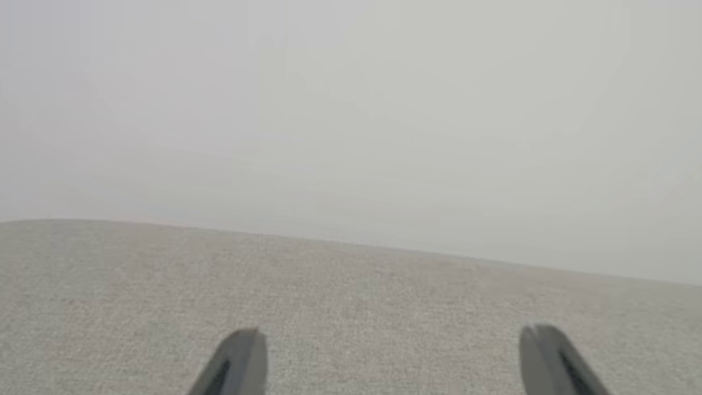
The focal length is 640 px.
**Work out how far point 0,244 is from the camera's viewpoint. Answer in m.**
approximately 0.504 m

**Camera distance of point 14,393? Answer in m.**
approximately 0.330 m

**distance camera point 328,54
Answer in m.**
approximately 0.644 m

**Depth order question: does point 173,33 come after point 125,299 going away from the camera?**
yep

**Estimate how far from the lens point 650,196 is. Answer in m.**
approximately 0.697 m

